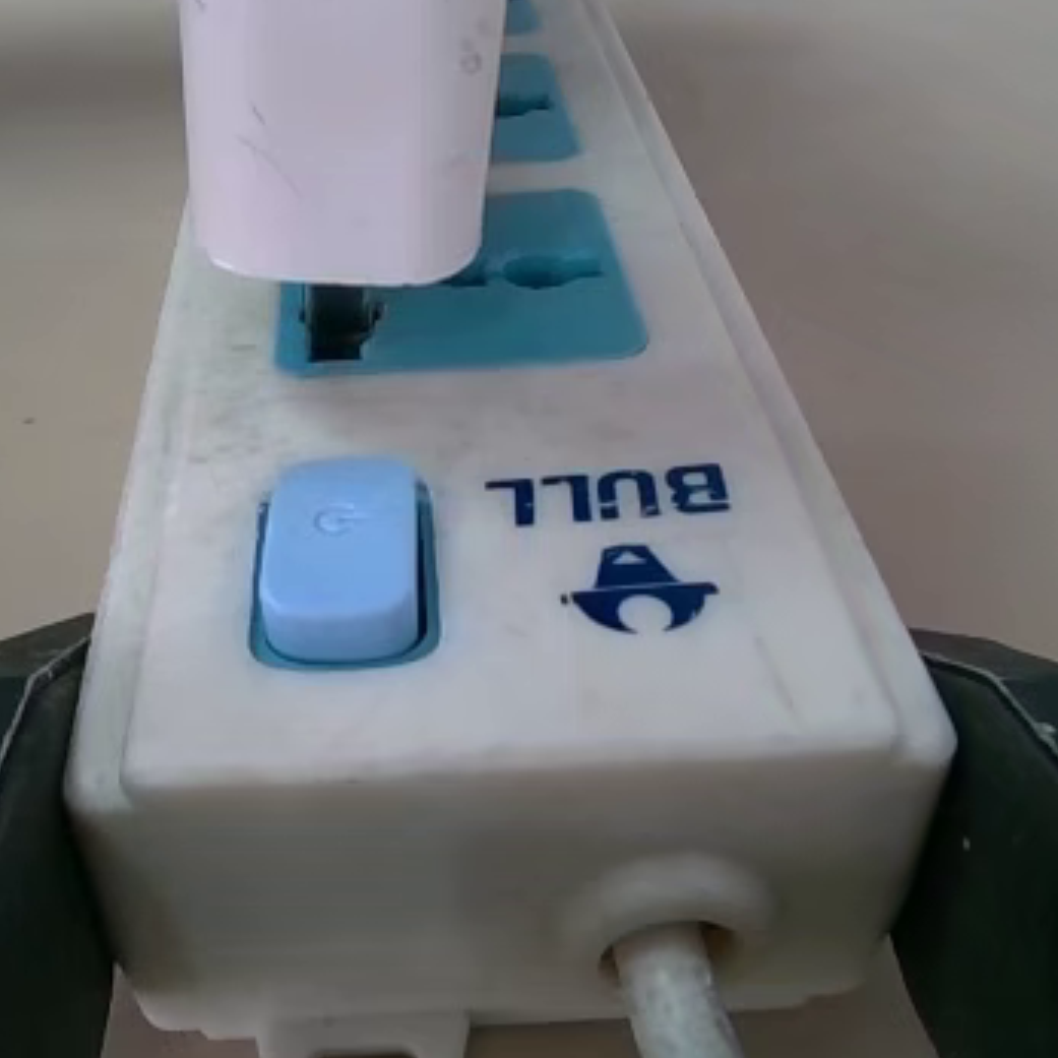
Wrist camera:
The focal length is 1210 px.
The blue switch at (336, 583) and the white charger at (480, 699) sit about 1.2 cm from each other.
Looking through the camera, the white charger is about 7.4 cm away.
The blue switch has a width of 1.0 cm.
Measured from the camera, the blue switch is 7.7 cm away.
